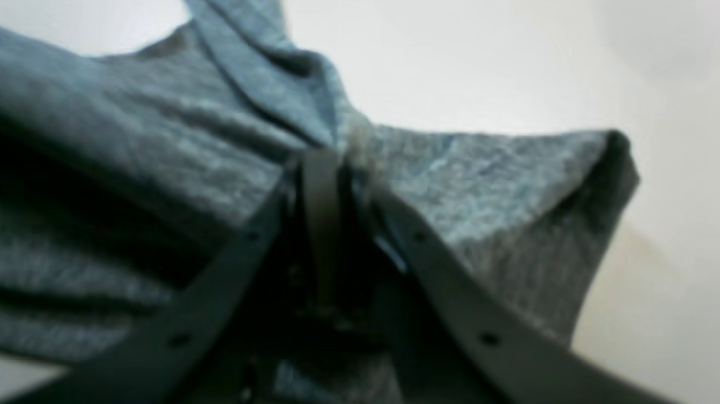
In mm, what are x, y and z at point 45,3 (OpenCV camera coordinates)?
(-195, -124, 226)

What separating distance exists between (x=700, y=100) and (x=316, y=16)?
0.218 meters

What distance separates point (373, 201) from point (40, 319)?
15.5 cm

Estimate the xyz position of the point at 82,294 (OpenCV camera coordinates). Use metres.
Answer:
(-0.115, 0.038, 0.151)

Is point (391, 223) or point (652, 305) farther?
point (652, 305)

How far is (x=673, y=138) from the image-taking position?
0.678ft

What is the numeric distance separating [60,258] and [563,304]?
8.43 inches

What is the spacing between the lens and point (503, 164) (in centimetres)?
18.0

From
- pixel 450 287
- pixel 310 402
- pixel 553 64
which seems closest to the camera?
pixel 450 287

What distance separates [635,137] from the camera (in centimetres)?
20.6

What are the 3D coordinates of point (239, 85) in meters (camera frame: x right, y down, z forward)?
(-0.060, -0.058, 0.188)

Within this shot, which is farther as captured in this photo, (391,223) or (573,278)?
(573,278)

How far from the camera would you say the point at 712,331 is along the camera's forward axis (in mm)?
173

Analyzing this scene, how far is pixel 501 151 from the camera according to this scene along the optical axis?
184mm

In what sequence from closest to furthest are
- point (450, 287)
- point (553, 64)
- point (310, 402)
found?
point (450, 287) → point (310, 402) → point (553, 64)

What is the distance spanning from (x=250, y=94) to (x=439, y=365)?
0.160 metres

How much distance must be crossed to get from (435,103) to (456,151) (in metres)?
0.038

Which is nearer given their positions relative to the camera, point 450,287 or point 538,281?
point 450,287

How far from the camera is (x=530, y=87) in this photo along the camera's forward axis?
8.45 inches

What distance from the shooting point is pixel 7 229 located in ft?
0.524

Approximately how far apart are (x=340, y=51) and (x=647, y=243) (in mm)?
183

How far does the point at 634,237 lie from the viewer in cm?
18.6

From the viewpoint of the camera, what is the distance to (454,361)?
0.058 meters
